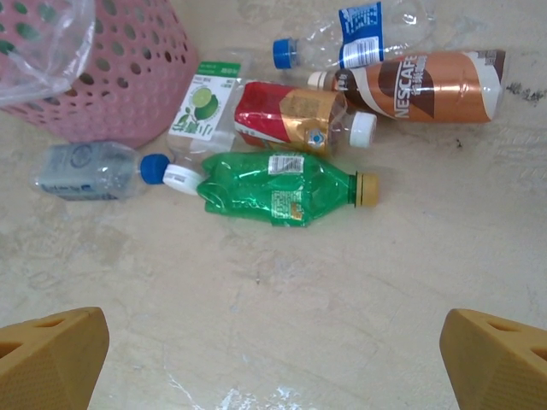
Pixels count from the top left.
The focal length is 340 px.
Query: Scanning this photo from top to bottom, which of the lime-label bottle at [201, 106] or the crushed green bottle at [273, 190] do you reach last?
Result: The crushed green bottle.
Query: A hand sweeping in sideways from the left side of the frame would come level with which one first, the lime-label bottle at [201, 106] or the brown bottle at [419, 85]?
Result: The lime-label bottle.
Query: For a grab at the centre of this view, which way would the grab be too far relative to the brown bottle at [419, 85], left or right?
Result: Left.
